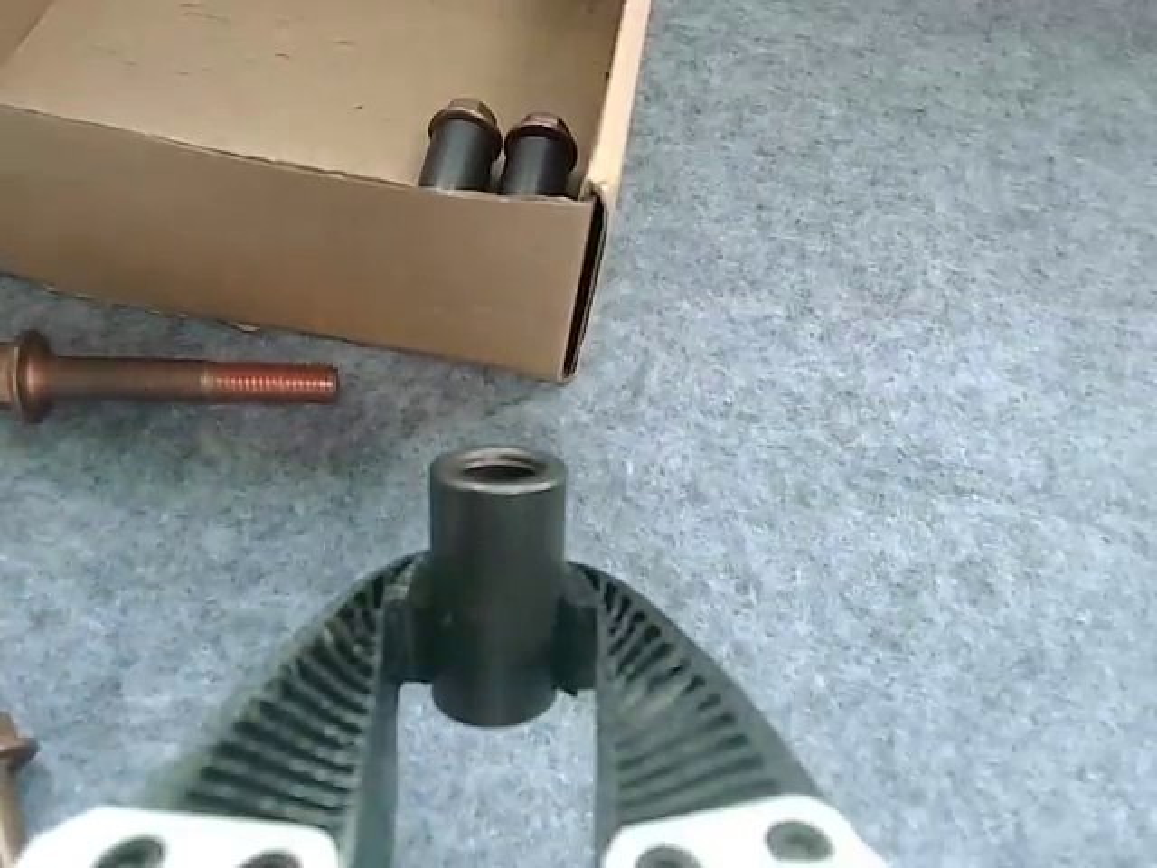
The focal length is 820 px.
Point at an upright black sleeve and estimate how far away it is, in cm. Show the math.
Position in the image: (496, 543)
Edge pixels: (431, 586), (561, 586)
Size in the image = 561 - 431 = 130 px
True size ≈ 1.8 cm
Distance = focal length · true size / size in the image = 820 · 1.8 / 130 = 11.4 cm
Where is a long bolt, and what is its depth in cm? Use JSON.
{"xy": [172, 380], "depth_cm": 18.4}
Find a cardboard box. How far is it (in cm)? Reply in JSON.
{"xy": [308, 234], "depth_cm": 16.4}
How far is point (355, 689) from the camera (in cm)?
9.3
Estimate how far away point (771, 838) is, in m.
0.07
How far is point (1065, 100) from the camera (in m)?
0.28
